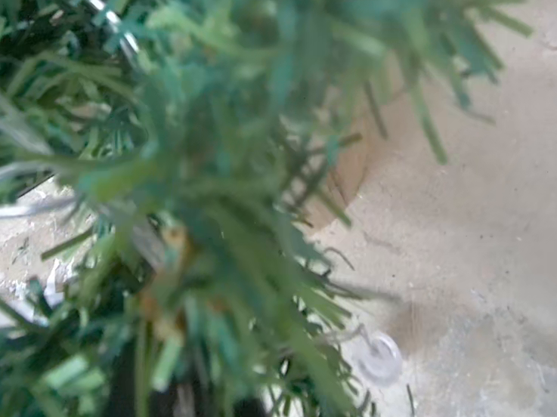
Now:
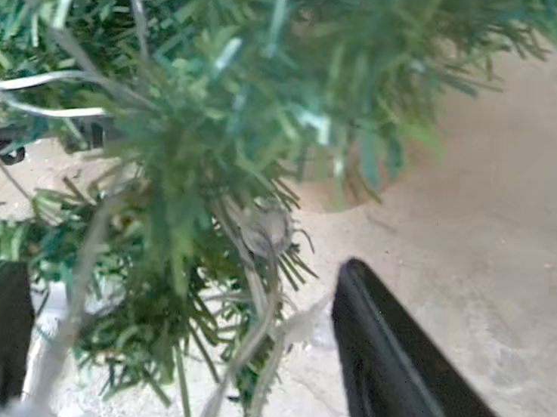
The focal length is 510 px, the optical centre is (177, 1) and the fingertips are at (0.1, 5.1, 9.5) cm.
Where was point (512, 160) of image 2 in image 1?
[512, 143]
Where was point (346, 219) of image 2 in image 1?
[345, 243]
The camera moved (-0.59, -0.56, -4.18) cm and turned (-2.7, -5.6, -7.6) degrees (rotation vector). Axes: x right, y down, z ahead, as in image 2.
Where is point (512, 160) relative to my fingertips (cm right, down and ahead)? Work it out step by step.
Same point in image 1: (512, 143)
Lens distortion: small
Without the rotation = (512, 143) rotated by (2.7, 5.6, 7.6) degrees = (561, 175)
Disparity in x = 561 - 512 = 49 px
Pixels from centre = 561 - 177 = 384 px
Depth = (focal length × move right - pixels from centre × move ahead) / disparity = (510 × (-0.59) - 384 × (-4.18)) / 49 = (-300.9 - (-1605.12)) / 49 = 1304.22 / 49 = 26.6 cm
Right of the camera ≈ 17.4 cm
Down from the camera ≈ 7.8 cm
From the fingertips = (right, down, depth) - fingertips = (17.4, 7.8, 26.6) - (0.1, 5.1, 9.5) = (17.3, 2.7, 17.1) cm
Would closing now pinch that exact spot? no
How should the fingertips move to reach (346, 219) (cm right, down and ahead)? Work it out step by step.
Same point in image 1: (345, 243)
Lens distortion: small
Without the rotation = (345, 243) rotated by (2.7, 5.6, 7.6) degrees = (365, 245)
Disparity in y = 245 - 219 = 26 px
Pixels from centre = 245 - 1 = 244 px
Depth = (focal length × move down - pixels from centre × move ahead) / disparity = (510 × (-0.56) - 244 × (-4.18)) / 26 = (-285.6 - (-1019.92)) / 26 = 734.32 / 26 = 28.2 cm
Right of the camera ≈ 9.3 cm
Down from the camera ≈ 11.3 cm
From the fingertips = (right, down, depth) - fingertips = (9.3, 11.3, 28.2) - (0.1, 5.1, 9.5) = (9.2, 6.2, 18.7) cm
Would closing now pinch that exact spot? no
